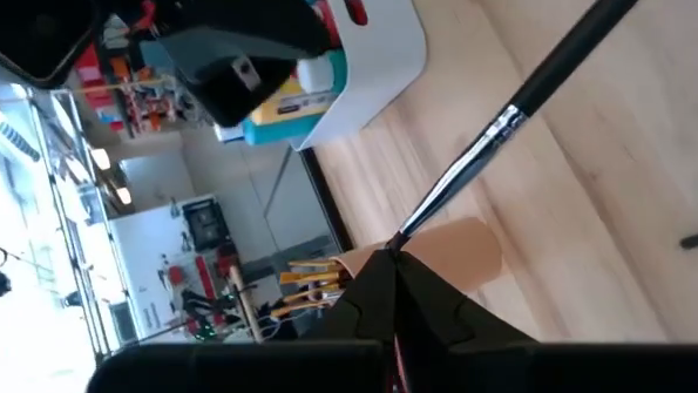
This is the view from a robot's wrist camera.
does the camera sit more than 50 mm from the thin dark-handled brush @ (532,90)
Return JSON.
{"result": true}
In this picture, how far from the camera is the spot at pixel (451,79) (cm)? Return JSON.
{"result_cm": 30.7}
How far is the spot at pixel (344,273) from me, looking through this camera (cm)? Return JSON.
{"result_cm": 29.9}
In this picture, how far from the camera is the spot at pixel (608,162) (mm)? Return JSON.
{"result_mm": 212}
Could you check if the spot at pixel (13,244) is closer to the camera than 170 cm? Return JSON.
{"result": false}
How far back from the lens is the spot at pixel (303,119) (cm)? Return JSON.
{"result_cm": 37.3}
